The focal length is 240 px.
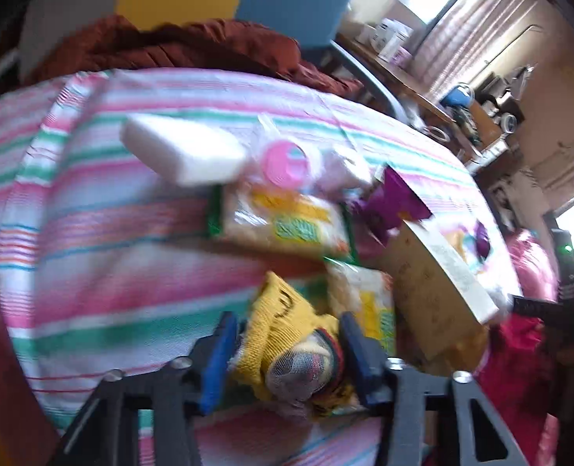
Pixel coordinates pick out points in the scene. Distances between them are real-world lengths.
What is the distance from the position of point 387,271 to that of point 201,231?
5.74 inches

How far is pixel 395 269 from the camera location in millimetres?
177

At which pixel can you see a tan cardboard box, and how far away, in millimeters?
[432,289], 143 millimeters

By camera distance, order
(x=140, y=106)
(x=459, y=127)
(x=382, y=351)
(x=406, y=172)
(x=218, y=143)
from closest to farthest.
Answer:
(x=382, y=351) → (x=218, y=143) → (x=140, y=106) → (x=406, y=172) → (x=459, y=127)

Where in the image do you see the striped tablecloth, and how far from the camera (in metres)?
(105, 261), 0.111 metres

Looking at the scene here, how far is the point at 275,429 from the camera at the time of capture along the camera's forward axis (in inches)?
4.08

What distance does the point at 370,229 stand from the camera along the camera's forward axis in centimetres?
22.0

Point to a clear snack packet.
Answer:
(370, 304)

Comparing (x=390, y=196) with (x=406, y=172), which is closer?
(x=390, y=196)

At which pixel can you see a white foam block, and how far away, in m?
(183, 156), 0.097 m

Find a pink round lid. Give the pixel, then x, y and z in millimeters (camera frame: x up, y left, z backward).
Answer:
(286,168), at (42, 0, -151)

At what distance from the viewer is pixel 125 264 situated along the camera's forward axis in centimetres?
11.6

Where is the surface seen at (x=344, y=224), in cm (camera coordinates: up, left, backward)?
(0.7, -4.6, -18.7)

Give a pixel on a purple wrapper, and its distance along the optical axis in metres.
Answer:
[390,203], 0.185 metres

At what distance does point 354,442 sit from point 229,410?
0.092 metres

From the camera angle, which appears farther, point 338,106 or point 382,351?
point 338,106

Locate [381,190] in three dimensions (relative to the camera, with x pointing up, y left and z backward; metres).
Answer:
(0.036, -0.078, -0.188)

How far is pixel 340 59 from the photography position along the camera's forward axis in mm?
675

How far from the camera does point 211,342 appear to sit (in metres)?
0.083

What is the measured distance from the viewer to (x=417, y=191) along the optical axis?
0.312 metres

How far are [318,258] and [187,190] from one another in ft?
0.343

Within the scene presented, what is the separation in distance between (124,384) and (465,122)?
1.916 metres

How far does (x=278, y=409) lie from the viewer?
0.288 ft
